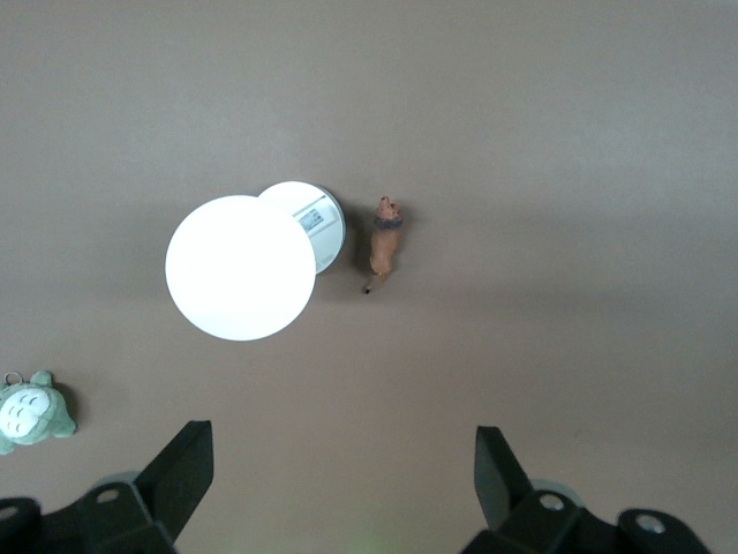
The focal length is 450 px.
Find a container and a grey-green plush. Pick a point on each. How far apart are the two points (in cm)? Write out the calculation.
Container: pixel (323, 219), depth ≈ 54.3 cm
Grey-green plush: pixel (31, 412), depth ≈ 58.1 cm
Offset across the image ≈ 45.9 cm
Depth offset = 58.1 - 54.3 = 3.8 cm
Straight-line distance = √(offset across the image² + depth offset²) = √(45.9² + 3.8²) = 46.1 cm
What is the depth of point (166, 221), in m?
0.575
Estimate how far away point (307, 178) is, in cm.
55.9
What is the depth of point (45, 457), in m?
0.657
